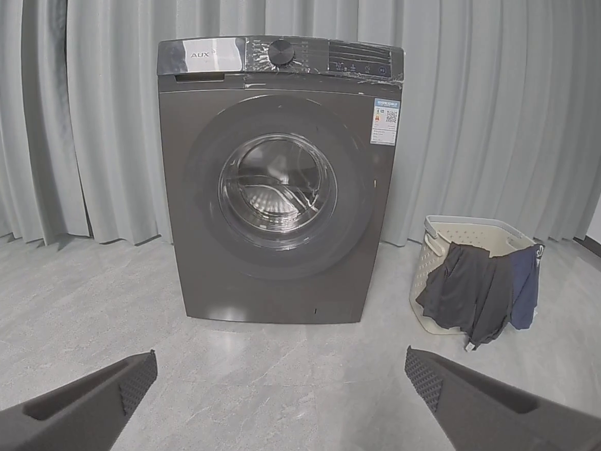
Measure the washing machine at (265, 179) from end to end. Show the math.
Actual size ≈ 58.0 cm
Edges: (165, 176), (390, 183)
Size in pixels = √((390 − 165)² + (183 − 176)²) = 225 px
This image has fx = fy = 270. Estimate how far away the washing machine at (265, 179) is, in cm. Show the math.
Distance = focal length × actual size / size in pixels = 270 × 58.0 / 225 = 69.6 cm
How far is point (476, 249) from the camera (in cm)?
63.4
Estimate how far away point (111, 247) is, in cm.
129.6
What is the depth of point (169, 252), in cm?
127.3
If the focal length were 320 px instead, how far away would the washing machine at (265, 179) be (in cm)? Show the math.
Distance = focal length × actual size / size in pixels = 320 × 58.0 / 225 = 82.5 cm
